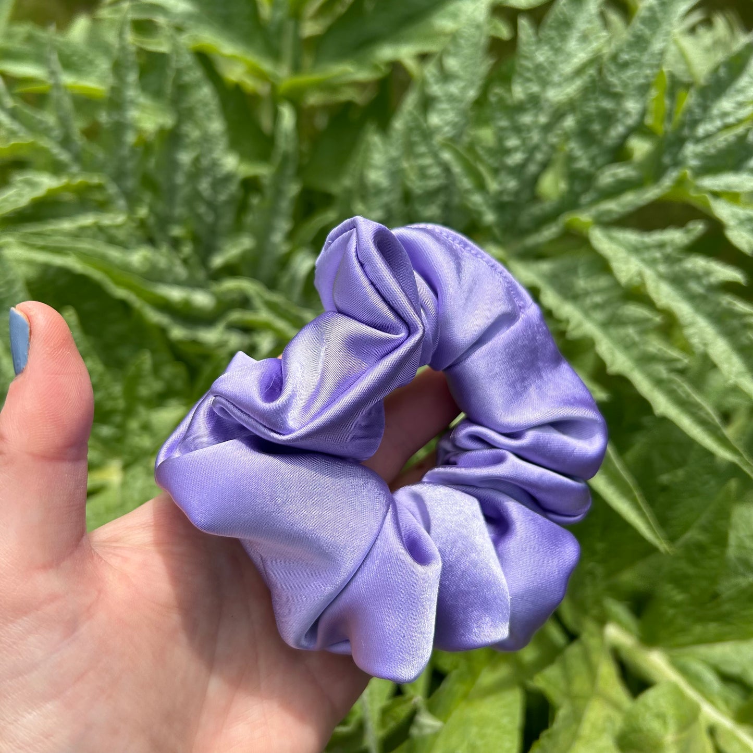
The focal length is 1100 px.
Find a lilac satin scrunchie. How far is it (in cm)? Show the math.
Pixel: (336, 420)
Endpoints: (370, 673), (427, 224)
Span in the image = sqrt((427 - 370)^2 + (673 - 224)^2) = 453 px
Actual span: about 10.0 cm
Distance = focal length * actual span / span in the image = 1100 * 10.0 / 453 = 24.3 cm
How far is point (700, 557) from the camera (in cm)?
29.5
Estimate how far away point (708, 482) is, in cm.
29.9
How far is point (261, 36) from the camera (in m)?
0.321
